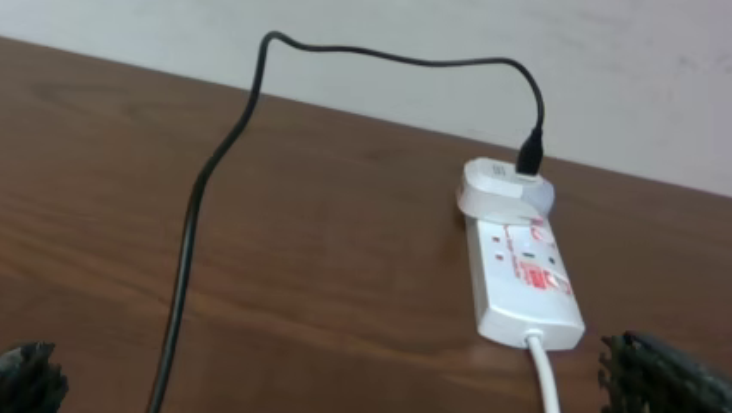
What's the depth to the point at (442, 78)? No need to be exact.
I'd estimate 24 inches.
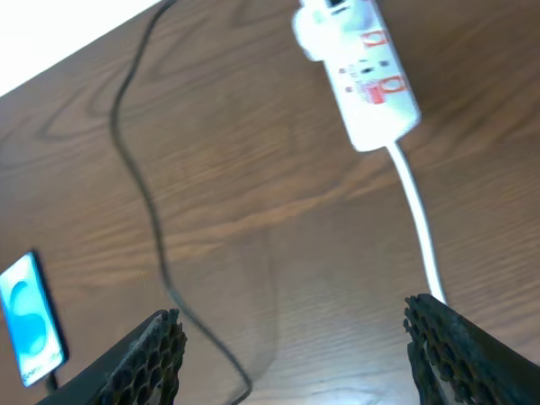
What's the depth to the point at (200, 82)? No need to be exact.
I'd estimate 18 inches.
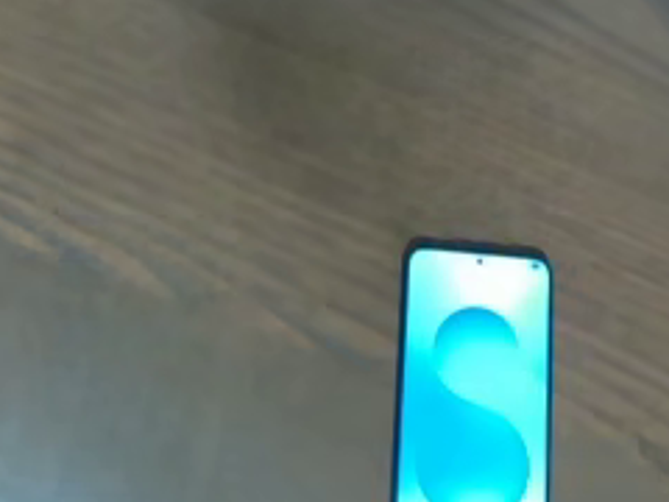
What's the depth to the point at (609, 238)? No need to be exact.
I'd estimate 19 inches.
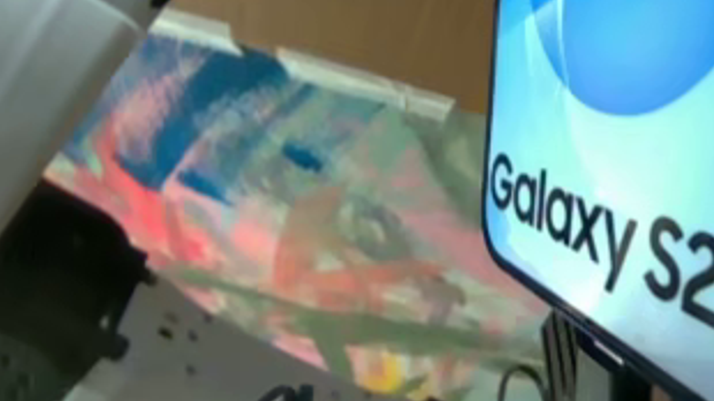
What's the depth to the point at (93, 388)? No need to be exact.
I'd estimate 15 inches.
